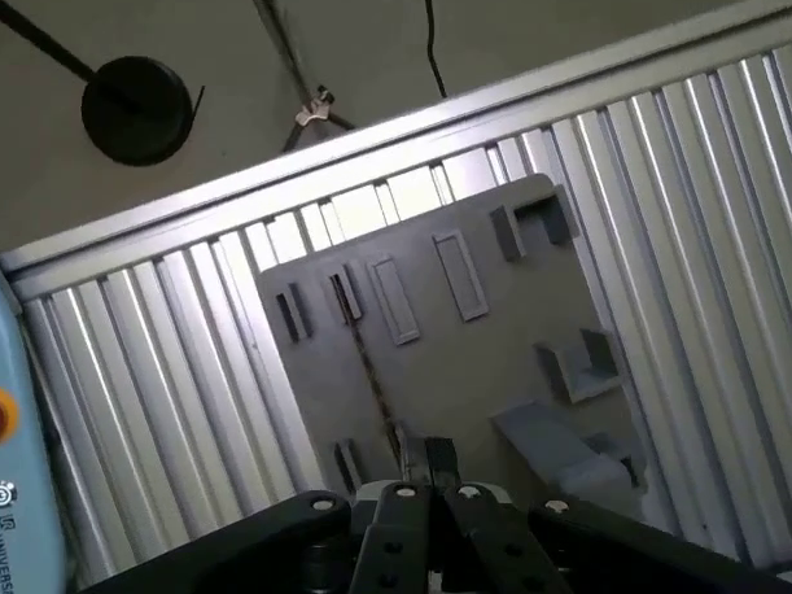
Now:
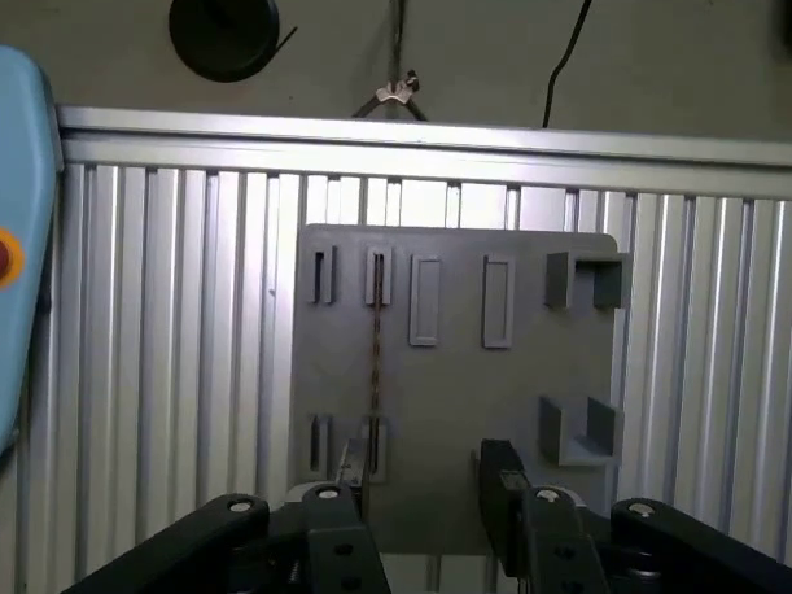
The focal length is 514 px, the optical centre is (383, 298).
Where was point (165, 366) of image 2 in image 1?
[183, 451]
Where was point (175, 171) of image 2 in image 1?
[124, 272]
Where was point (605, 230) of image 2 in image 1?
[535, 169]
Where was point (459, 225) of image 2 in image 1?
[399, 218]
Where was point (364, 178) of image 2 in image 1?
[296, 210]
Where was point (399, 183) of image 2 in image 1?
[330, 202]
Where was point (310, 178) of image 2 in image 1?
[247, 229]
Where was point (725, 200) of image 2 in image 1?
[634, 98]
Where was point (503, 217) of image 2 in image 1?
[437, 194]
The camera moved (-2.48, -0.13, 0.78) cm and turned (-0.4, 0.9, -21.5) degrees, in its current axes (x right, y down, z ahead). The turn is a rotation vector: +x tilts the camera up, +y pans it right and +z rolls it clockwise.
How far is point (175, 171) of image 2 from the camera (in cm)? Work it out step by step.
Same point in image 1: (124, 272)
Lens distortion: small
Corrected for the turn = (124, 272) rotated by (0.4, -0.9, 21.5) degrees = (142, 173)
Shift in x = 142 - 175 = -33 px
Pixels from centre = 142 - 383 = -241 px
Depth = (focal length * move right - pixels from centre * move ahead) / shift = (514 * (-2.48) - (-241) * 0.78) / (-33) = (-1274.72 - (-187.98)) / (-33) = -1086.74 / (-33) = 32.9 cm
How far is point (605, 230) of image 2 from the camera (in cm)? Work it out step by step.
Same point in image 1: (535, 169)
Lens distortion: small
Corrected for the turn = (535, 169) rotated by (0.4, -0.9, 21.5) degrees = (564, 229)
Shift in x = 564 - 605 = -41 px
Pixels from centre = 564 - 383 = 181 px
Depth = (focal length * move right - pixels from centre * move ahead) / shift = (514 * (-2.48) - 181 * 0.78) / (-41) = (-1274.72 - 141.18) / (-41) = -1415.9 / (-41) = 34.5 cm
